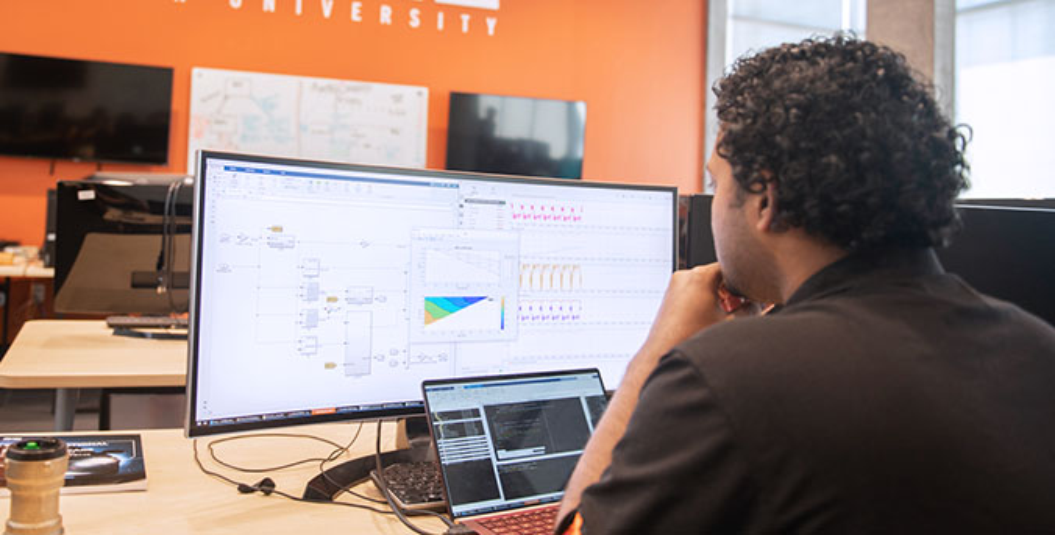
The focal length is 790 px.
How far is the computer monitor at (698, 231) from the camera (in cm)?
144.7
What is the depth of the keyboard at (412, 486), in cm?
111.2
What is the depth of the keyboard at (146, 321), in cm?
222.7
